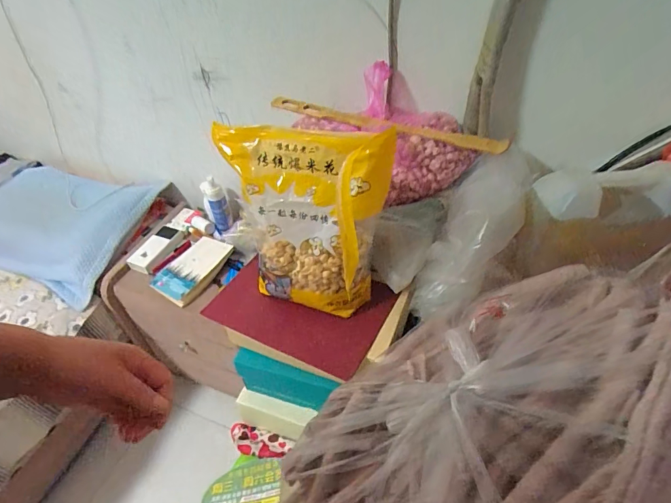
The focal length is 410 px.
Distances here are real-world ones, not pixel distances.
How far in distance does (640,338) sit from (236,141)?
58.1cm

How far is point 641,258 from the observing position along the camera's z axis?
0.63 meters

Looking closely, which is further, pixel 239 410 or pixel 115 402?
pixel 239 410

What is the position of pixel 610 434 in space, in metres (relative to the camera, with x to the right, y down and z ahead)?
(0.279, 0.187, 0.433)

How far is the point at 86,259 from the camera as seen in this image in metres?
1.09

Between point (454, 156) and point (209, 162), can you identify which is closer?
point (454, 156)

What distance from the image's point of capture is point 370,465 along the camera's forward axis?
500 mm

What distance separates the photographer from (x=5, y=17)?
3.404 ft

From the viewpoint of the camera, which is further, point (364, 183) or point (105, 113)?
point (105, 113)

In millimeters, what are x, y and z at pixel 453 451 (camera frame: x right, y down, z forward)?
(130, 224, 465)

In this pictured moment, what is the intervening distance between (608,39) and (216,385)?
1.19m

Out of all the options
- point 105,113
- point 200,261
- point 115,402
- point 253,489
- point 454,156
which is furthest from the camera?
point 105,113

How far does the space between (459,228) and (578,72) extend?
33.2 centimetres

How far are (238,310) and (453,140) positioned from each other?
1.569 ft

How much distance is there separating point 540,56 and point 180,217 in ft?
3.15

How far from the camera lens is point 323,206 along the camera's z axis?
61.2cm

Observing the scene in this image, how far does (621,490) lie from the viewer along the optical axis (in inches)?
15.40

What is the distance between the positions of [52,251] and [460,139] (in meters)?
1.11

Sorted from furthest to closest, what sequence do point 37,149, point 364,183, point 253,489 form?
point 37,149
point 253,489
point 364,183

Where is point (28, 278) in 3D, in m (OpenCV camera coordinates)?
(-0.843, 0.073, 1.085)

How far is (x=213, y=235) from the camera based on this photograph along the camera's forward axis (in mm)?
1115

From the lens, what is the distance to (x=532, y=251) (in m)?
0.66

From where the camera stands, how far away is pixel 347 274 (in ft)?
2.07
